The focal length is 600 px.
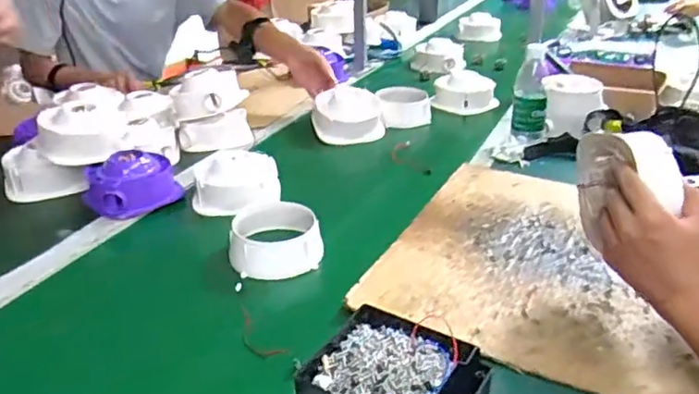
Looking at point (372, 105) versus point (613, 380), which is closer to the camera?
point (613, 380)

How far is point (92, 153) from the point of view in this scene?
955 millimetres

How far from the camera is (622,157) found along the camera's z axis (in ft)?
2.088

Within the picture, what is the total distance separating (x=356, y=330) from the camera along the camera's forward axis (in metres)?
0.587

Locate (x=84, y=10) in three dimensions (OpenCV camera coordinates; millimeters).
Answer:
(-647, -455, 1463)

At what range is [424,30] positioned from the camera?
2162mm

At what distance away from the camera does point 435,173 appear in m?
1.319

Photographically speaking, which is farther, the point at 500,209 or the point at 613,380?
the point at 500,209

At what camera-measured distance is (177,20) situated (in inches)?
61.71

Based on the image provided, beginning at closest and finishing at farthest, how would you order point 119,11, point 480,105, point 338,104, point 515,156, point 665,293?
point 665,293, point 515,156, point 338,104, point 480,105, point 119,11

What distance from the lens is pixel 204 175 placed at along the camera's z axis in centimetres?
94.4

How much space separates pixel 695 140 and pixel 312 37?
1011 mm

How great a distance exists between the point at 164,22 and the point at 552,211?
113.8 cm

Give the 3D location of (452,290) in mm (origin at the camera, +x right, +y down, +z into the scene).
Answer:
(126, 115, 734)

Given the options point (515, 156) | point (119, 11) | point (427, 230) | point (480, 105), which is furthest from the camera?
point (119, 11)

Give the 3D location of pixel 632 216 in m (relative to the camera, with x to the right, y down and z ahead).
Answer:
(0.277, 0.019, 0.586)

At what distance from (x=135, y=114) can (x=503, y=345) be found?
84.1 centimetres

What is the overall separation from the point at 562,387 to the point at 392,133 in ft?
2.430

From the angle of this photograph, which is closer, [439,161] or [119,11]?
[439,161]

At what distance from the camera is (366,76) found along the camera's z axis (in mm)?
1614

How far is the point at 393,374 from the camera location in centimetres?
51.9

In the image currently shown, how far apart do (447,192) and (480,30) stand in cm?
120.3

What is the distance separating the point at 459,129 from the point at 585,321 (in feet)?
2.543
